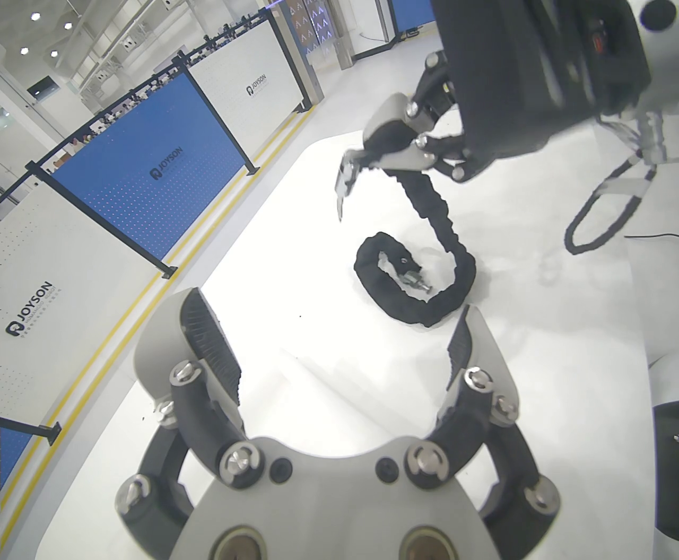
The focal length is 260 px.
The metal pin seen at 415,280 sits 29 centimeters from the camera.
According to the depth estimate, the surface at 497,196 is 32 centimeters from the camera.
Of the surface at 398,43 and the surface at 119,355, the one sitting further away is the surface at 398,43.
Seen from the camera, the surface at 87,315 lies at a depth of 190 centimeters.
